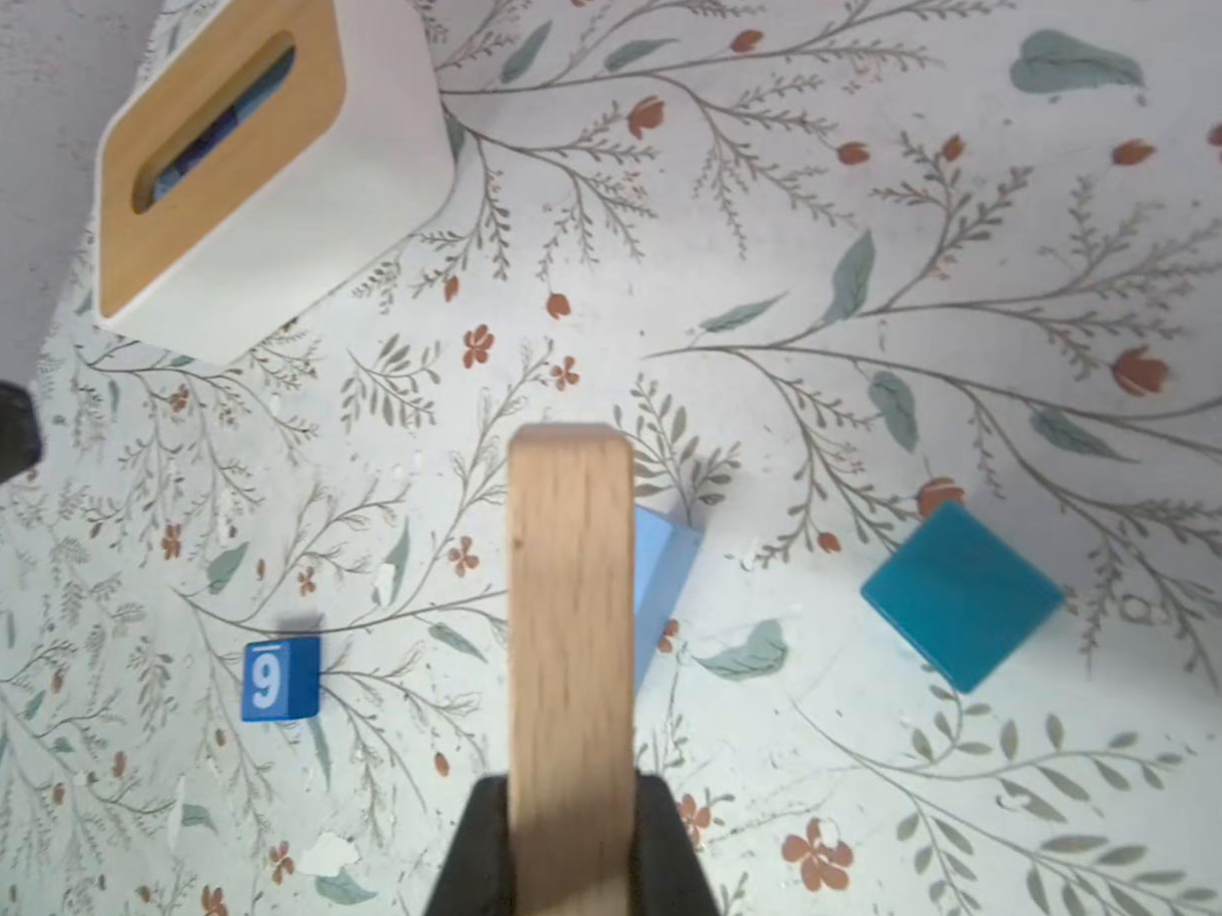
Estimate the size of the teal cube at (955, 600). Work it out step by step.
Real size: about 2.9 cm
Edge pixels: (912, 644), (1009, 546)
Apparent size = sqrt((1009 - 912)^2 + (644 - 546)^2) = 138 px
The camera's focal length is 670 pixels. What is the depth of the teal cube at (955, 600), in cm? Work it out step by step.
Depth = focal length * real size / apparent size = 670 * 2.9 / 138 = 14.1 cm
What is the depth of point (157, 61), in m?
0.479
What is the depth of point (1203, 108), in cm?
16.8
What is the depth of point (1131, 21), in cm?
18.0
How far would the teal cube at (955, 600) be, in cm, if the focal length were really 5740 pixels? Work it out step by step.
Depth = focal length * real size / apparent size = 5740 * 2.9 / 138 = 120.6 cm
